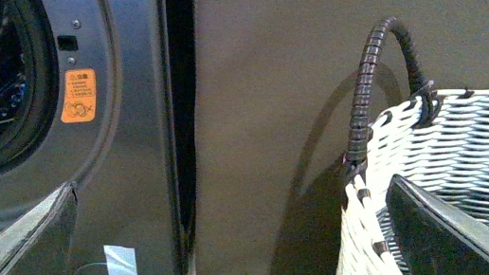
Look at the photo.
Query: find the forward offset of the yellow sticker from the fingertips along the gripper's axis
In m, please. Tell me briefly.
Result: About 0.260 metres, forward only.
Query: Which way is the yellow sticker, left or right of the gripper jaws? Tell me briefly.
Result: Should be left.
